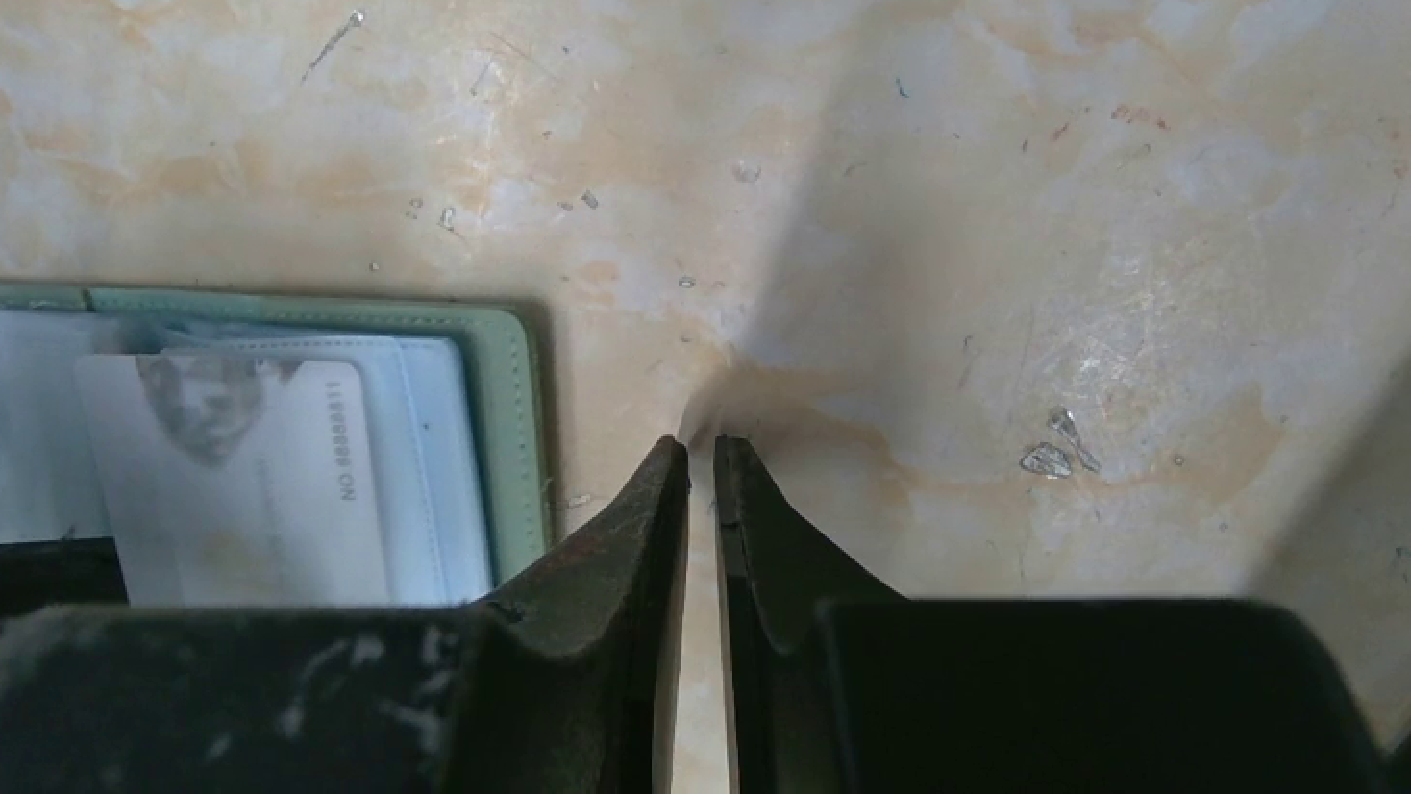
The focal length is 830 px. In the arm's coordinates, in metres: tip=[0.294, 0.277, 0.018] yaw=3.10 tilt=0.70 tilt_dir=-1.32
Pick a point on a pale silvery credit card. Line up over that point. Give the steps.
Pale silvery credit card: pixel (229, 433)
Spot straight below the gripper: (708, 445)
Offset right in the image ≈ -0.091 m
Offset up in the image ≈ -0.001 m
Image right, in the arm's axes = (cos(yaw), sin(yaw)) = (cos(3.10), sin(3.10)) = (-0.999, 0.042)
Image up, in the arm's axes = (-sin(yaw), cos(yaw)) = (-0.042, -0.999)
Move = offset right * image right + offset up * image up = -0.091 * (-0.999, 0.042) + (-0.001) * (-0.042, -0.999) = (0.091, -0.003) m
Goal = tip + move = (0.294, 0.277) + (0.091, -0.003) = (0.385, 0.274) m
Length of the move = sqrt(0.091^2 + (-0.003)^2) = 0.091 m
Lined up already (within 0.02 m)? 0.091 >= 0.02, so no
